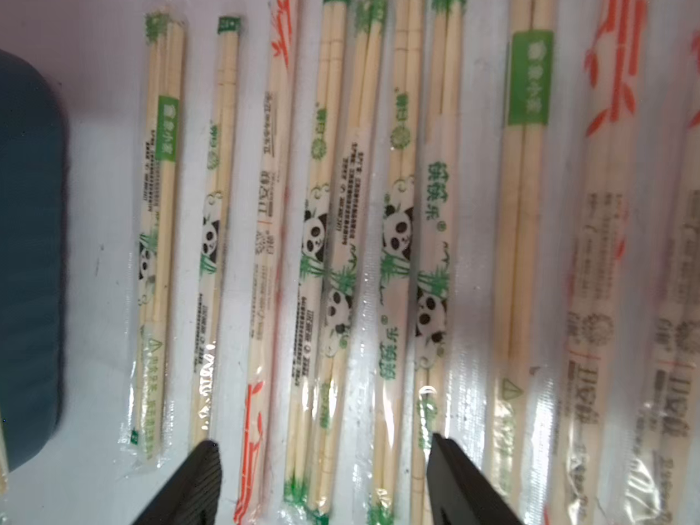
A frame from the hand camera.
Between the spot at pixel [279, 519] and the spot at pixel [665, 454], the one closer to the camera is the spot at pixel [665, 454].
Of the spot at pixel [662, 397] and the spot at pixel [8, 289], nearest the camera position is the spot at pixel [662, 397].
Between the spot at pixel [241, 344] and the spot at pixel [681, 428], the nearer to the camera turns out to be the spot at pixel [681, 428].
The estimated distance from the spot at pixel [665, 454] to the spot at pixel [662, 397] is 1.6 cm.
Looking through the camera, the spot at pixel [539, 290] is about 13.1 cm away.
